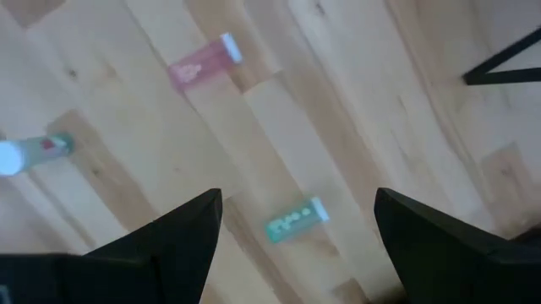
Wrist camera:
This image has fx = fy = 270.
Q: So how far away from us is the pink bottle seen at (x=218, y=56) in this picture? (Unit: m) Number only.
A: 0.246
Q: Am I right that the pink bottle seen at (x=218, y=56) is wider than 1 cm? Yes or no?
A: Yes.
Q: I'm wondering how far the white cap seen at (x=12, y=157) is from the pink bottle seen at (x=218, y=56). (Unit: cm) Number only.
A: 17.5
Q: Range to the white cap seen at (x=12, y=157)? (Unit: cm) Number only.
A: 19.7
